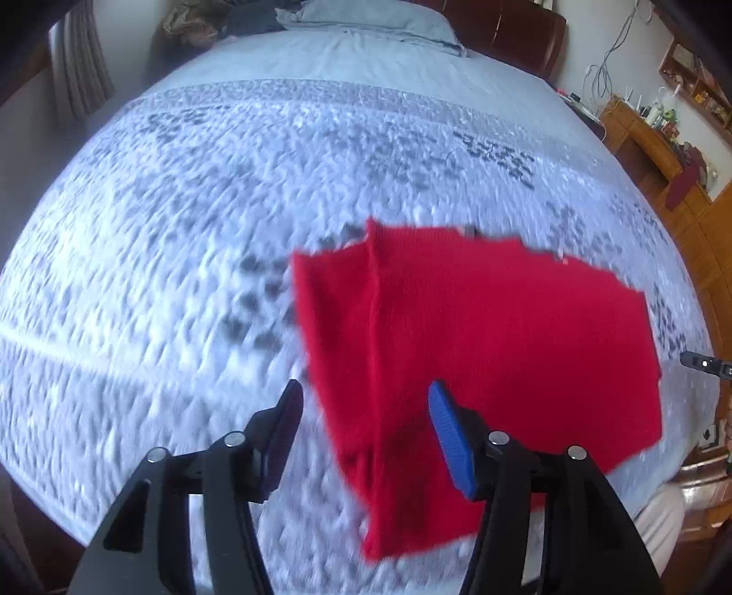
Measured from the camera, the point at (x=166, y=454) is 6.1 centimetres away.
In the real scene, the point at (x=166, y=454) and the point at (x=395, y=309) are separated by 18.5 centimetres, point to point.
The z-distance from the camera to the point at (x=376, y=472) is 15.6 centimetres.
